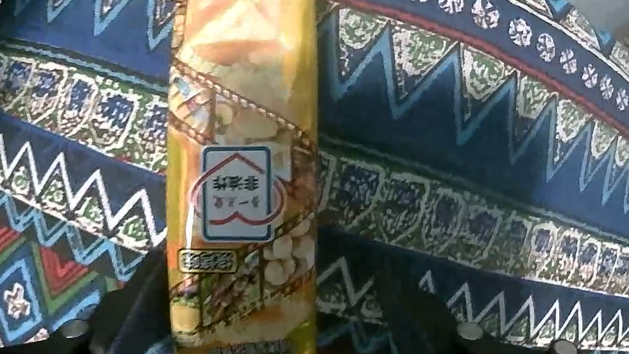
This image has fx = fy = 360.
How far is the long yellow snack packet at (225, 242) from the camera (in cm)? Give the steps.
True span ≈ 4.0 cm
Opposite edges: (167, 242), (315, 243)
Span in pixels = sqrt((315 - 167)^2 + (243 - 242)^2) = 148 px
Depth = focal length * true span / span in pixels = 360 * 4.0 / 148 = 9.7 cm
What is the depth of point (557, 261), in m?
0.117
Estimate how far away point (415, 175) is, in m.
0.118
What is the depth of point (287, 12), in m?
0.094
